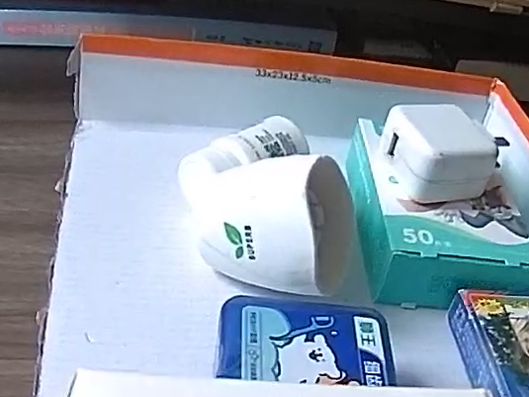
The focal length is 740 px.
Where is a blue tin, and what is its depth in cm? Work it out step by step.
Position in the image: (307, 342)
Endpoints: (218, 335), (391, 351)
Size in pixels = √((391 − 218)² + (351 − 335)²) = 174 px
True size ≈ 5.7 cm
Distance = focal length × true size / size in pixels = 740 × 5.7 / 174 = 24.2 cm
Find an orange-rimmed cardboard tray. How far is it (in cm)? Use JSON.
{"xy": [124, 272], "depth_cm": 29.3}
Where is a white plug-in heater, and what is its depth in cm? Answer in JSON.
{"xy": [272, 223], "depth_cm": 26.2}
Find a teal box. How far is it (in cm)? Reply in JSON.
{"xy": [430, 243], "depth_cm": 29.0}
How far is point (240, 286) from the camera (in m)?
0.296
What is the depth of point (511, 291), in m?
0.299
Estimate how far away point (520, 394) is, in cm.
25.4
